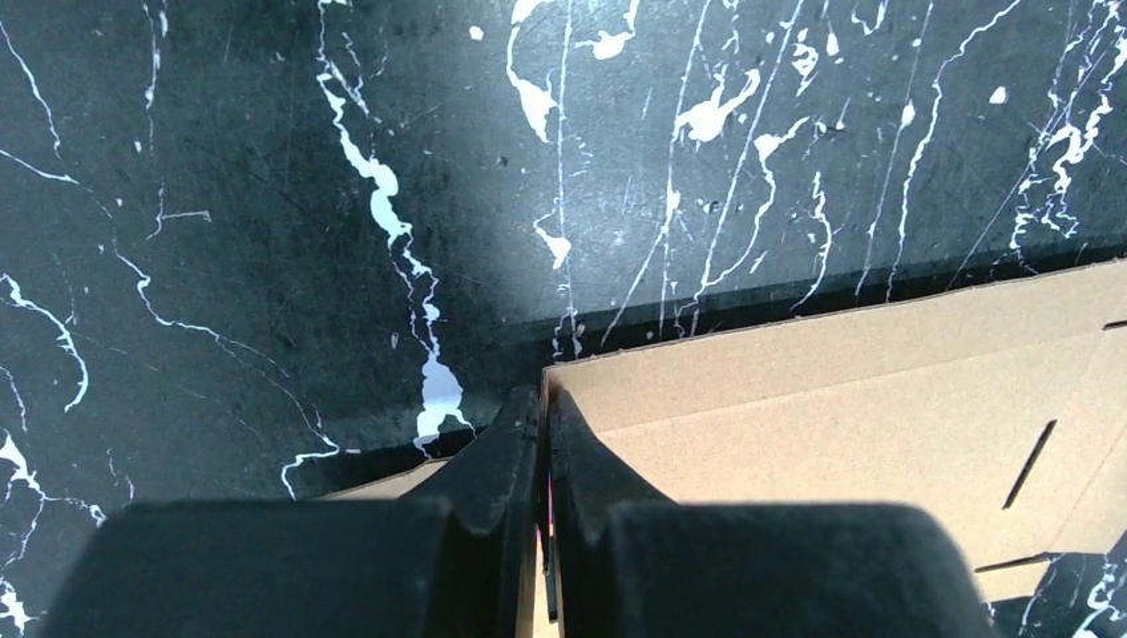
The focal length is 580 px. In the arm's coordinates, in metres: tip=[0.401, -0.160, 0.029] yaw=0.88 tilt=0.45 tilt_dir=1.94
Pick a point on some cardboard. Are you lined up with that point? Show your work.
Cardboard: pixel (937, 404)
Going straight down, the gripper lands at: (535, 371)
Error right in the image: about 0.144 m
Error up in the image: about -0.033 m
Image right, in the arm's axes = (cos(yaw), sin(yaw)) = (cos(0.88), sin(0.88)) = (0.637, 0.771)
Image up, in the arm's axes = (-sin(yaw), cos(yaw)) = (-0.771, 0.637)
Move = error right * image right + error up * image up = 0.144 * (0.637, 0.771) + (-0.033) * (-0.771, 0.637) = (0.117, 0.090) m
New position = tip + move = (0.401, -0.160) + (0.117, 0.090) = (0.518, -0.070) m
Length of the move = sqrt(0.117^2 + 0.090^2) = 0.148 m
Lined up (within 0.02 m)? 0.148 >= 0.02, so no
